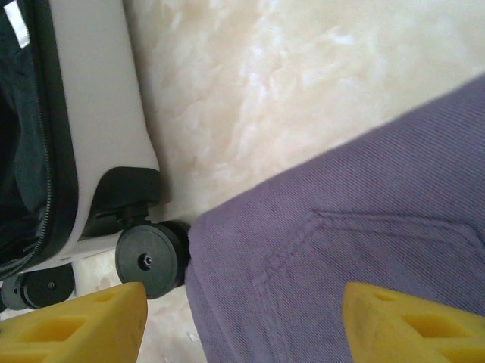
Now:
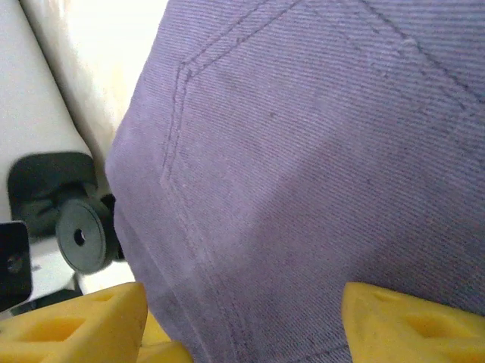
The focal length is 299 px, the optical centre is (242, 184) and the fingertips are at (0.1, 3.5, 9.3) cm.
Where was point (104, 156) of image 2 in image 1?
[175, 181]
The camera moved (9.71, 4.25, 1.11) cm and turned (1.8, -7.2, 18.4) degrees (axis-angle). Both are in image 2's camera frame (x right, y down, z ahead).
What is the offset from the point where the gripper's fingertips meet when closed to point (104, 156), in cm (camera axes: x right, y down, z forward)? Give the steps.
Same point in image 1: (175, 181)
Lens distortion: small
Without the rotation = (175, 181) rotated by (-1.8, 7.2, -18.4) degrees = (217, 205)
Parallax in x = 217 - 104 = 113 px
Pixels from centre = 217 - 242 = -25 px
Depth = (focal length * move right - pixels from centre * move ahead) / parallax = (299 * 9.71 - (-25) * 1.11) / 113 = (2903.29 - (-27.75)) / 113 = 2931.04 / 113 = 25.9 cm
Right of the camera = (x - centre x) * depth / focal length = (104 - 242) * 25.9 / 299 = -12.0 cm
Down from the camera = (y - centre y) * depth / focal length = (156 - 184) * 25.9 / 299 = -2.4 cm
From the fingertips = (right, down, depth) - fingertips = (-12.0, -2.4, 25.9) - (0.1, 3.5, 9.3) = (-12.1, -5.9, 16.6) cm
Is that point where the fingertips would close? no
